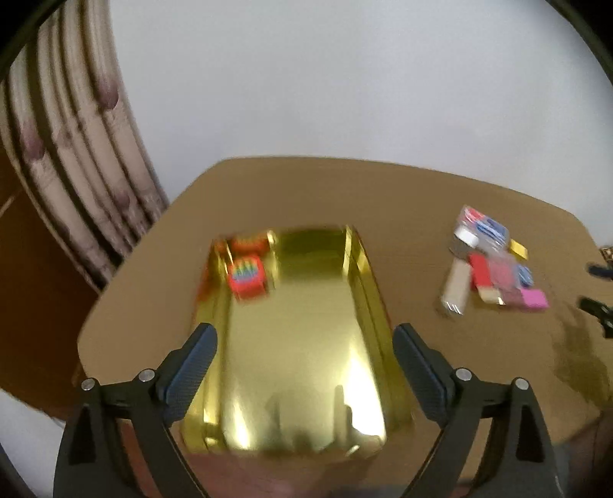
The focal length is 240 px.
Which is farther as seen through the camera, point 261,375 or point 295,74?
point 295,74

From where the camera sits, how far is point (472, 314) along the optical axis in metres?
0.231

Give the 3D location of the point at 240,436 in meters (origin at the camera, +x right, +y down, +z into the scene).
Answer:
(-0.060, 0.167, 0.168)

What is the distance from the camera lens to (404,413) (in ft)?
0.564

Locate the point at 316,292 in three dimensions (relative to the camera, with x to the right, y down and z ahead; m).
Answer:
(0.015, 0.040, 0.273)

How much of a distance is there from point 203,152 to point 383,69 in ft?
1.704

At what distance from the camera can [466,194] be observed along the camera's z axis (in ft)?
1.321

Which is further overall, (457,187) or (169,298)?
(457,187)

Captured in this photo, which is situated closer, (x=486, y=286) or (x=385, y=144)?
(x=486, y=286)

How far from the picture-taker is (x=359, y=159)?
512mm

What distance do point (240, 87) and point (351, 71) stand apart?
0.256 m

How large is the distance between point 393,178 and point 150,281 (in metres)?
0.490

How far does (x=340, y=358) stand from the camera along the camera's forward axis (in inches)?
8.65

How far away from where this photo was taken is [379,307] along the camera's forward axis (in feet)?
0.789

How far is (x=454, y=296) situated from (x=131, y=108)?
0.921 meters

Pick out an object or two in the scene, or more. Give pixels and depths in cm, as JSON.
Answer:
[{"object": "red tape measure", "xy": [248, 277], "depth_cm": 27.0}]

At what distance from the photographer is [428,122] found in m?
0.401

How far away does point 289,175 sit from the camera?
0.477m
